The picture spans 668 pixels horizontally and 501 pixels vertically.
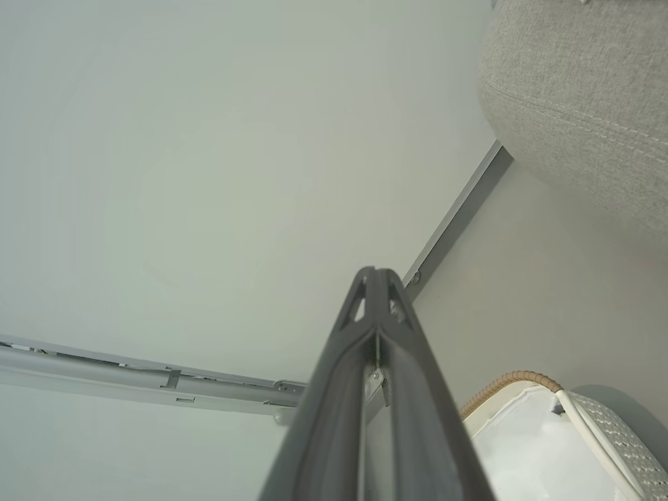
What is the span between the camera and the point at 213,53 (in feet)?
1.69

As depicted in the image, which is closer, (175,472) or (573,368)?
(573,368)

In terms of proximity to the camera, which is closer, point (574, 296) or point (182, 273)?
point (574, 296)

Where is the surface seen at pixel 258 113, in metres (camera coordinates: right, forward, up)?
(-0.123, 0.569, 0.224)

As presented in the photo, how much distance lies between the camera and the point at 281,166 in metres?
0.62

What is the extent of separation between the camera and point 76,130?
0.55 meters

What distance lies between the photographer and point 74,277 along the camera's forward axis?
2.246ft

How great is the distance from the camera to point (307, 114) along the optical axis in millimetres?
577

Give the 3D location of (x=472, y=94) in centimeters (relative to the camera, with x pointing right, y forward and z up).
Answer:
(24.6, 58.3, 27.8)

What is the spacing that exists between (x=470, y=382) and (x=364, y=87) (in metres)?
0.56

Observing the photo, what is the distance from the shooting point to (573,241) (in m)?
0.51

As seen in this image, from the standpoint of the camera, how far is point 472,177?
66.9 centimetres

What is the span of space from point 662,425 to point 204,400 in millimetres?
792

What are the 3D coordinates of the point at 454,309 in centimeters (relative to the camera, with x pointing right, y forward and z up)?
(26.0, 71.6, -12.9)

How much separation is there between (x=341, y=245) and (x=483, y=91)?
447 mm

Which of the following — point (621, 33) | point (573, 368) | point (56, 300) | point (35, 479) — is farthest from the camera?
point (56, 300)

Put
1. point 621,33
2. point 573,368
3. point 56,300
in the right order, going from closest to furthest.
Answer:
point 621,33
point 573,368
point 56,300

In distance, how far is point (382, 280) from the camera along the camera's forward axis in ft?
0.32

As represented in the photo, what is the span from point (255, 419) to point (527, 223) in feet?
2.33

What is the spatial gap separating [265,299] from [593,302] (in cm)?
61.3

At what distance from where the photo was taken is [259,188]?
63.6 centimetres

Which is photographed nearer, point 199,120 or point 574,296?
point 574,296

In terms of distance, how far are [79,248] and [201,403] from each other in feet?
1.30
